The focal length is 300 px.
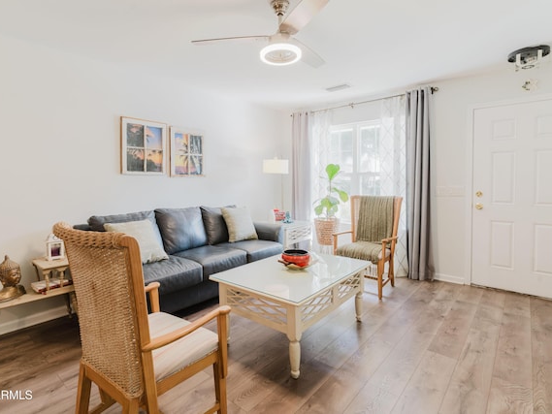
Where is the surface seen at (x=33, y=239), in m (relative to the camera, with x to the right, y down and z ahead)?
(-2.05, 0.28, 2.47)

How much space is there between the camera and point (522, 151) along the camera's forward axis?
3193 mm

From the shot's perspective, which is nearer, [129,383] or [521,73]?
[129,383]

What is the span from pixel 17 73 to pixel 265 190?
3.22 meters

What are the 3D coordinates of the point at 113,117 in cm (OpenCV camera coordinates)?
(-163, -90, 296)

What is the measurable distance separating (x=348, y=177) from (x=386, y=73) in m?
1.56

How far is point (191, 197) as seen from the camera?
147 inches

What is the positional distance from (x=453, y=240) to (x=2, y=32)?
475cm

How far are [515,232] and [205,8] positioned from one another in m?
3.63

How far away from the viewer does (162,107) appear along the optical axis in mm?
3363

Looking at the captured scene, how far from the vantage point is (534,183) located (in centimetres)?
315

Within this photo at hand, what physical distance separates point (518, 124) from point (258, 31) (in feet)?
9.29

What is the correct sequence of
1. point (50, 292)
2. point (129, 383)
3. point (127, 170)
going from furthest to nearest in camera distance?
point (127, 170) > point (50, 292) > point (129, 383)

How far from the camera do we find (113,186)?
299 centimetres

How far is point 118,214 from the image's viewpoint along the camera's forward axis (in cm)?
293

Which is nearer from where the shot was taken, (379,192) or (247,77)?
(247,77)

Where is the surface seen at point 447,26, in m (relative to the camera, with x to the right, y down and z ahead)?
(1.30, -1.37, 2.32)

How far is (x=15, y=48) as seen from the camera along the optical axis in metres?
2.35

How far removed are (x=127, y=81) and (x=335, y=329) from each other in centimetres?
310

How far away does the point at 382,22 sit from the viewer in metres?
2.23

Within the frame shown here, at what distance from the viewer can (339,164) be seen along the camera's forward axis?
4.55 meters

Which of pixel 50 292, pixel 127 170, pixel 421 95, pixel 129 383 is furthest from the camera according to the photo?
pixel 421 95

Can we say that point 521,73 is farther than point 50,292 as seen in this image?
Yes
